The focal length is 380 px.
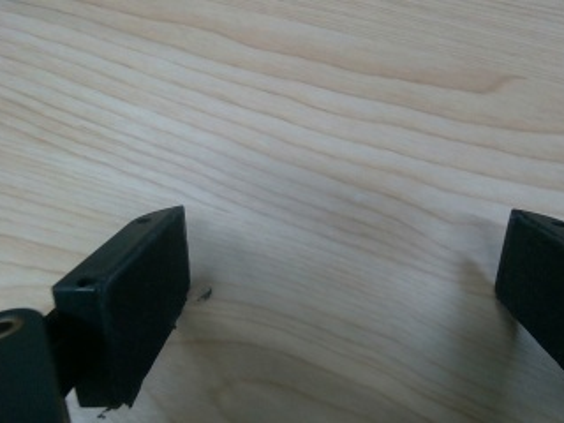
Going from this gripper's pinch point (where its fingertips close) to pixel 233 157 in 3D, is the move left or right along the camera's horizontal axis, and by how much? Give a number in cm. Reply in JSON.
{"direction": "left", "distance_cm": 3.1}

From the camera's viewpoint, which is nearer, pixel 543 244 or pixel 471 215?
pixel 543 244

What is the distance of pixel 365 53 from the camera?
14.1 cm

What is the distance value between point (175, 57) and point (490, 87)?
11.5cm

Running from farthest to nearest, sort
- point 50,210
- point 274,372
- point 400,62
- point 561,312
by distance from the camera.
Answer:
point 400,62 → point 50,210 → point 274,372 → point 561,312

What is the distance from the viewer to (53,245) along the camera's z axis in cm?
11.3

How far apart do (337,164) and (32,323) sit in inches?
3.45

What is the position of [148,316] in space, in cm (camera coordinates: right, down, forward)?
(-2.5, 2.0, 7.4)

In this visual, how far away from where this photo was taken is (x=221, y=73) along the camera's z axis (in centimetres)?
14.0

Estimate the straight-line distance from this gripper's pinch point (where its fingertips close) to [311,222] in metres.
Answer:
0.007

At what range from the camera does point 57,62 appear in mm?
147

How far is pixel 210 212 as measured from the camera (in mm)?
116

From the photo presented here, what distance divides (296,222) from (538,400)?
0.248ft

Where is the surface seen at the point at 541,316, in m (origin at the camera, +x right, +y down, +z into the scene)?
(0.053, 0.021, 0.074)

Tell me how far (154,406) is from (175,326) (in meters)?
0.019

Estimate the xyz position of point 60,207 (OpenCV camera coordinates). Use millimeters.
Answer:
(-66, -1, 119)

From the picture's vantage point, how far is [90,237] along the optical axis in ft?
0.374

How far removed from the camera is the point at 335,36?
0.146 meters

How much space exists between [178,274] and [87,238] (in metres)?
0.043

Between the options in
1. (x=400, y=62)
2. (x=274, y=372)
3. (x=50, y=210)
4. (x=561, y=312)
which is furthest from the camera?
(x=400, y=62)

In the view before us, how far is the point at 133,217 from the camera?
116 mm

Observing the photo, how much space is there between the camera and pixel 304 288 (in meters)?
0.104

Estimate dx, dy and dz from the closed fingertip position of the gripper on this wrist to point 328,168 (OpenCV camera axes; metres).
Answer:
(-0.001, -0.020, 0.008)

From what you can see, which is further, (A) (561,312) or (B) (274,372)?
(B) (274,372)

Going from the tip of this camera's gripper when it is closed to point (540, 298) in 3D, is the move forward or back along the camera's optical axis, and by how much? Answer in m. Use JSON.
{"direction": "back", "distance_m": 0.037}

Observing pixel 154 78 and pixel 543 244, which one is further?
pixel 154 78

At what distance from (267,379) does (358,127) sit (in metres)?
0.082
